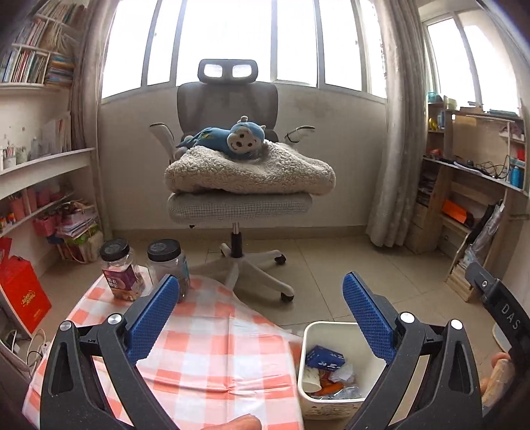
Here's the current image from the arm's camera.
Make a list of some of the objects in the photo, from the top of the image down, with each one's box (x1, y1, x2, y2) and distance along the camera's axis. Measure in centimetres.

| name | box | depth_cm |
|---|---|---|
| gray office chair | [150, 60, 314, 302] | 90.8 |
| blue plush toy | [175, 116, 265, 159] | 58.7 |
| clear jar with black lid | [99, 238, 145, 301] | 43.5 |
| clear jar with black lid | [147, 239, 190, 302] | 46.0 |
| white trash bin | [297, 322, 386, 420] | 44.1 |
| blue box | [305, 345, 345, 371] | 43.8 |
| white paper cup | [302, 366, 321, 393] | 39.8 |

